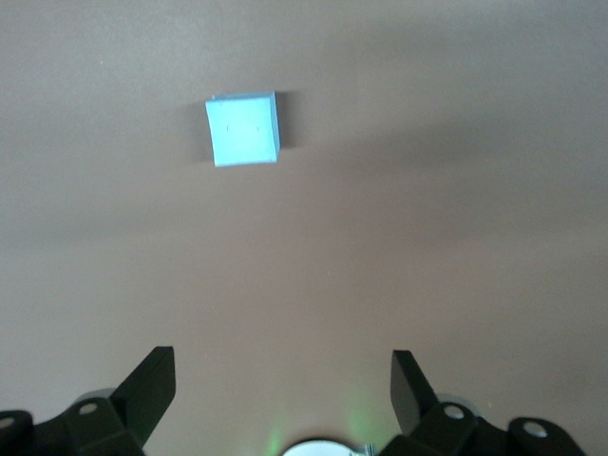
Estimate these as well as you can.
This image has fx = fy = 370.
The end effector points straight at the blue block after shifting 4.8 cm to the left and 14.6 cm up.
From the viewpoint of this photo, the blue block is 33.7 cm away.
